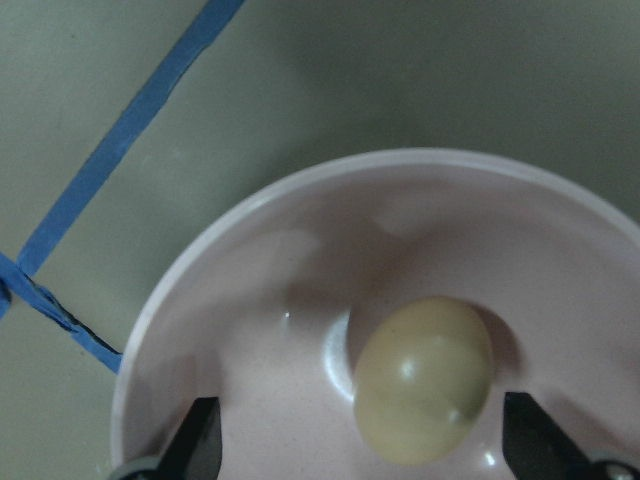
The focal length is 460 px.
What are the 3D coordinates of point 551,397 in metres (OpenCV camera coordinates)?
(0.077, 0.052, 0.155)

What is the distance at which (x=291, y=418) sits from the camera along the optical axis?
173mm

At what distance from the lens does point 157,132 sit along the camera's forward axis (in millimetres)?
172

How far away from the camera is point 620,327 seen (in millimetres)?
144

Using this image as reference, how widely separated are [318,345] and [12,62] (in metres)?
0.15

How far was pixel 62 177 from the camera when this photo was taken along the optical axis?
0.573ft

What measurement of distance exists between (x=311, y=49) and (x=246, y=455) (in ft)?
0.48

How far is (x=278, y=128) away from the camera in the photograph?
0.17 meters

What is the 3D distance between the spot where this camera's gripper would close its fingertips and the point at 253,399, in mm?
39

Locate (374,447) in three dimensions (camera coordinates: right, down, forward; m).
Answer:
(0.017, 0.068, 0.152)

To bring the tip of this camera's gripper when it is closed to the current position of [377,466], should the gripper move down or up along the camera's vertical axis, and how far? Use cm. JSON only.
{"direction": "down", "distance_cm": 2.7}

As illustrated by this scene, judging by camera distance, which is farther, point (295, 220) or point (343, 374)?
point (343, 374)

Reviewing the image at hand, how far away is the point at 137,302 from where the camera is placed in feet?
0.59

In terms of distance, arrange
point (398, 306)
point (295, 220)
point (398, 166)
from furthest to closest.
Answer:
point (398, 306) → point (295, 220) → point (398, 166)

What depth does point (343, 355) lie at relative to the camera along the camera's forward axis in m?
0.17

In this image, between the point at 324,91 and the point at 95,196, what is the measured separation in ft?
0.31

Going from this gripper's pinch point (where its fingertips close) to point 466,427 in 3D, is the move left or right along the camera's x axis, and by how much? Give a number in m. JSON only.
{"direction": "right", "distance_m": 0.033}

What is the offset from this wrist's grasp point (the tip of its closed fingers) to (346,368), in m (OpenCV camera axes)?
(-0.003, -0.009, 0.016)

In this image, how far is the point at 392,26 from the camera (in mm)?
165

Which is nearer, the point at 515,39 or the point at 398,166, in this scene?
the point at 398,166

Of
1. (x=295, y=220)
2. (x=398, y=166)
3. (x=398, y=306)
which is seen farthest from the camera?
(x=398, y=306)

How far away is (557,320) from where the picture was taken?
0.507 feet

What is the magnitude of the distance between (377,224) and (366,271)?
0.02 m

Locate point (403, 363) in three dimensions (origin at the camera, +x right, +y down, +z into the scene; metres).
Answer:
(0.025, 0.038, 0.145)

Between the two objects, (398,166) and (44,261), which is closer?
(398,166)

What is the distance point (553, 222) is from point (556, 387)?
5.5cm
